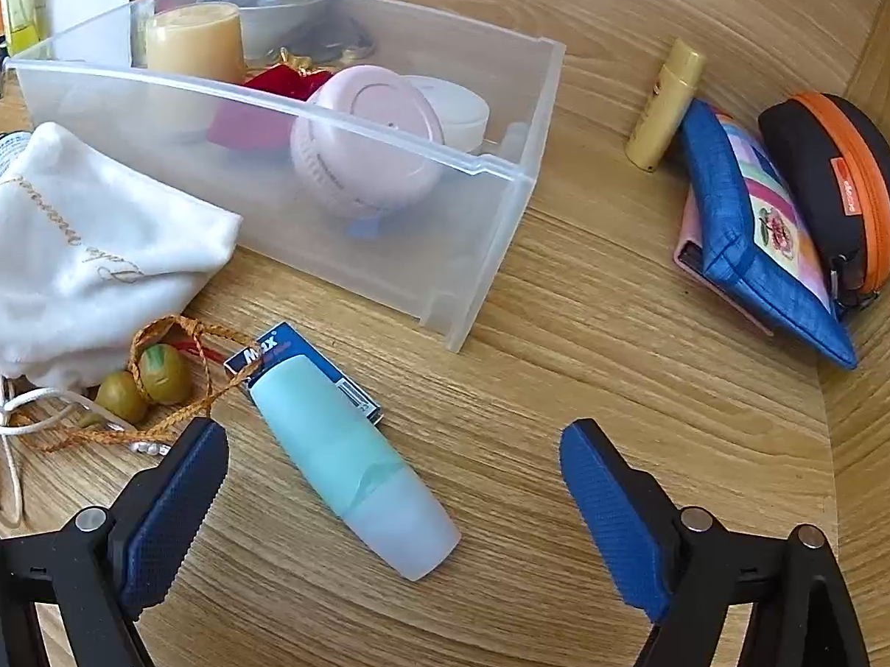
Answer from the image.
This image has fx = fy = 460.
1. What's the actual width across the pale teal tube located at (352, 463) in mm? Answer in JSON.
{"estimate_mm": 24}
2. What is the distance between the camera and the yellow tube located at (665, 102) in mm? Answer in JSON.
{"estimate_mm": 247}
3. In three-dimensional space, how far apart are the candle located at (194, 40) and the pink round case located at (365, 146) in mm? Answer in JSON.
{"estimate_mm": 144}
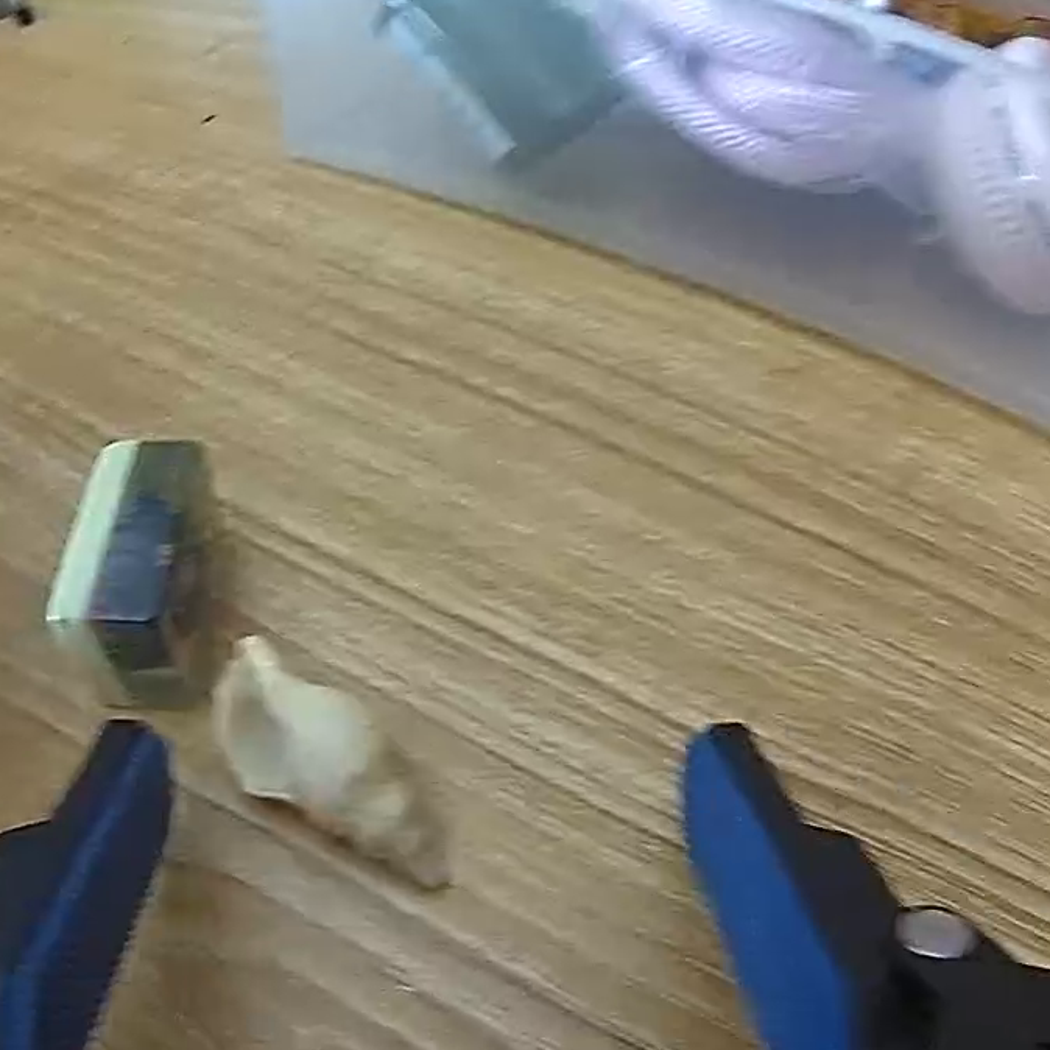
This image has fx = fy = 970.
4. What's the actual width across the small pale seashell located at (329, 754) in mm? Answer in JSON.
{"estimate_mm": 17}
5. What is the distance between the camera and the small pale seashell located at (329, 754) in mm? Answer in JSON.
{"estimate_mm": 120}
